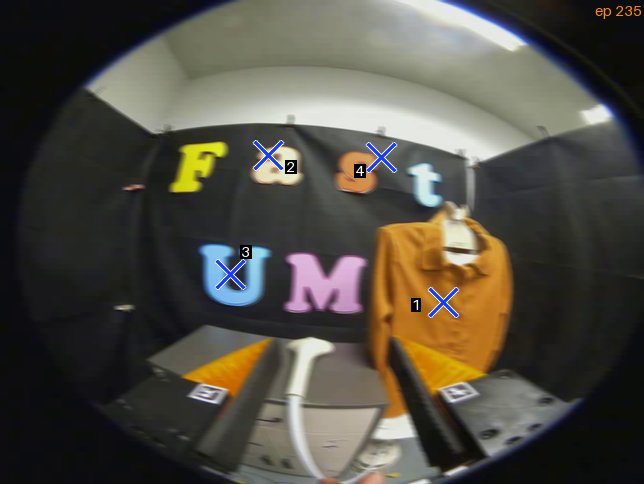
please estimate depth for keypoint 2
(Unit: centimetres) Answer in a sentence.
Its depth is about 99.6 centimeters.

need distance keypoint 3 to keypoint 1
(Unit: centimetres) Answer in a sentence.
My estimate is 87.4 centimeters.

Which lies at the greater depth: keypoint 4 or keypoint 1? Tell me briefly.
Keypoint 4, by depth.

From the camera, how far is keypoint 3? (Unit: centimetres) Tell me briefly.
Depth: 95.1 centimeters.

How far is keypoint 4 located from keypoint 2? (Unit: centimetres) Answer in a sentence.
My estimate is 59.3 centimeters.

